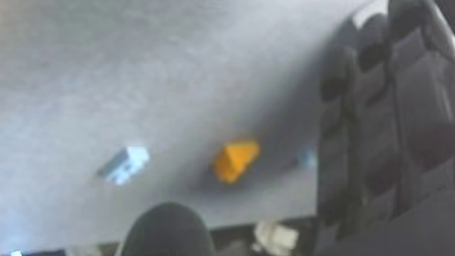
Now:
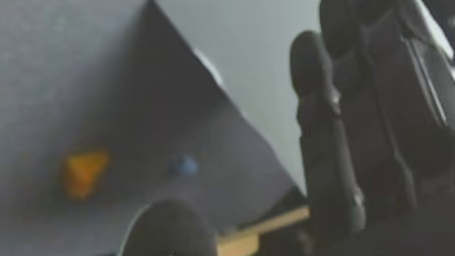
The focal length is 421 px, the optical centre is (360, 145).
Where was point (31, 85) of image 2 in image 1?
[230, 84]
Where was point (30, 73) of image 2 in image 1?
[233, 74]
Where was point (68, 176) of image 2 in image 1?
[223, 161]
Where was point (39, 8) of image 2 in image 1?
[265, 21]
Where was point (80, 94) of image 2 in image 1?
[260, 94]
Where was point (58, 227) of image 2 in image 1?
[194, 200]
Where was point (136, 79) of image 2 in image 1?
[306, 84]
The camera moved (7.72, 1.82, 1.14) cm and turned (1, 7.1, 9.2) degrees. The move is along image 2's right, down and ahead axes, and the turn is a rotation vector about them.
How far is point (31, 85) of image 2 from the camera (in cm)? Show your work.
Match in image 1: (230, 84)
Lens distortion: small
Corrected for the turn = (230, 84) rotated by (-1, -7.1, -9.2) degrees = (163, 116)
Parallax in x = 163 − 31 = 132 px
Pixels from centre = 163 − 360 = -197 px
Depth = (focal length × move right − pixels from centre × move ahead) ÷ parallax = (421 × 7.72 − (-197) × 1.14) ÷ 132 = (3250.12 − (-224.58)) ÷ 132 = 3474.7 ÷ 132 = 26.3 cm
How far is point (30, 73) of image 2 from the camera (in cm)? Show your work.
Match in image 1: (233, 74)
Lens distortion: small
Corrected for the turn = (233, 74) rotated by (-1, -7.1, -9.2) degrees = (164, 105)
Parallax in x = 164 − 30 = 134 px
Pixels from centre = 164 − 360 = -196 px
Depth = (focal length × move right − pixels from centre × move ahead) ÷ parallax = (421 × 7.72 − (-196) × 1.14) ÷ 134 = (3250.12 − (-223.44)) ÷ 134 = 3473.56 ÷ 134 = 25.9 cm
